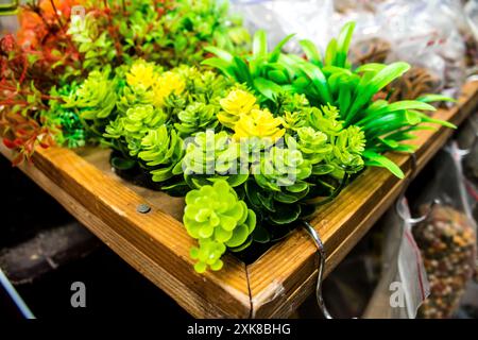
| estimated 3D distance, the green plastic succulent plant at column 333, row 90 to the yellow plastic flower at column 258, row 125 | 0.110 metres |
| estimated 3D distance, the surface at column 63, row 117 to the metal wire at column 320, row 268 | 0.241 metres |
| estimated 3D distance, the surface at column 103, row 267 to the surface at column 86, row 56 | 0.212 metres |
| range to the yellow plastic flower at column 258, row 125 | 0.308 metres |
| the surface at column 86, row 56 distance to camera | 0.415 metres |
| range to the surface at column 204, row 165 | 0.303 metres |
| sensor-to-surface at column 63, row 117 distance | 0.414 metres |
